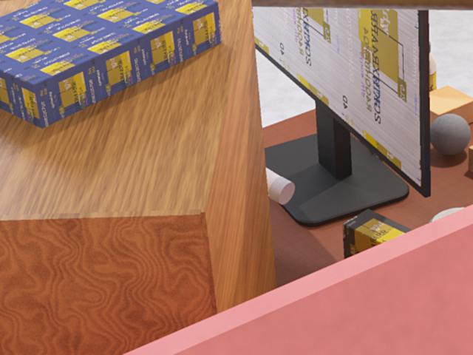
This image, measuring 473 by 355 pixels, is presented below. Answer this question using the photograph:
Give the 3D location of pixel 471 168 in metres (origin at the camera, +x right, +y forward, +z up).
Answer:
(0.328, 1.715, 0.012)

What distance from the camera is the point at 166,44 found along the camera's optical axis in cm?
111.2

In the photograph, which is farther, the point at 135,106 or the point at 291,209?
the point at 291,209

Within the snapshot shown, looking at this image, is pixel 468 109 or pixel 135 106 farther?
pixel 468 109

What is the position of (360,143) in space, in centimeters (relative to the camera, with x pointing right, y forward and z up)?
(18.0, 179.3, 5.0)

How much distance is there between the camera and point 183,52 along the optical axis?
1.13m

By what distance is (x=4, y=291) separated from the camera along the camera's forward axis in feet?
3.13

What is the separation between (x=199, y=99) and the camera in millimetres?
1064

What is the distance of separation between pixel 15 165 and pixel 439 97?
97.7cm

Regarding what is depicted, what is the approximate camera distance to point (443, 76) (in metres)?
3.90

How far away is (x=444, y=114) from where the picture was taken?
179.7 centimetres

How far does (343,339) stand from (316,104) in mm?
857

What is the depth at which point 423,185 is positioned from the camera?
1437 mm

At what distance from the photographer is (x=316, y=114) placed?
171.2cm

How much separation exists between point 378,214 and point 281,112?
247.8 cm

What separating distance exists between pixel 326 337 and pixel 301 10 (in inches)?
33.04

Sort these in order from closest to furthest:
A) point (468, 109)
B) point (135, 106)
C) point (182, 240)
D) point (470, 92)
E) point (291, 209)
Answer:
point (182, 240), point (135, 106), point (291, 209), point (468, 109), point (470, 92)
